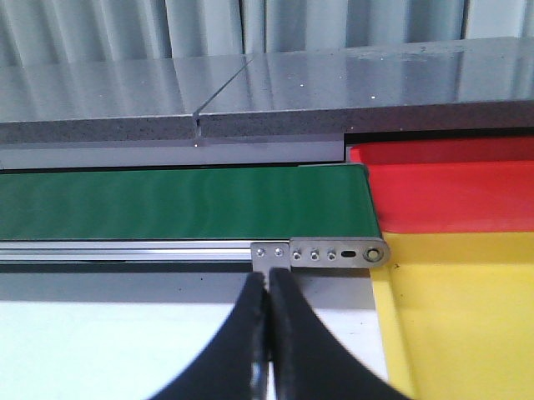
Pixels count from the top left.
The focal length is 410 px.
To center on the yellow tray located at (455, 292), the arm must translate right.
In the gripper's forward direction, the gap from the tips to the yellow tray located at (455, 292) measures 21.3 centimeters.
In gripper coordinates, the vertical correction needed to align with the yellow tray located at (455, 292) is 14.1 centimeters down.
